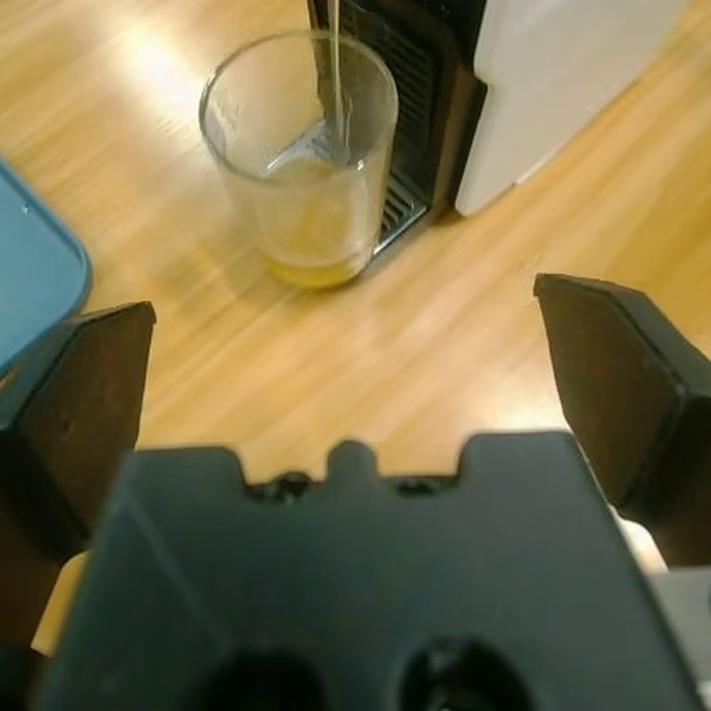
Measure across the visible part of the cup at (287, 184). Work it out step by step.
Actual size: about 10.0 cm
Opposite edges: (274, 273), (310, 30)
Size in the image = sqrt((310 - 274)^2 + (273 - 30)^2) = 246 px
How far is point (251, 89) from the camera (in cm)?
20.1
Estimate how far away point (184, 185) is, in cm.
30.0
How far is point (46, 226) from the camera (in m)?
0.288
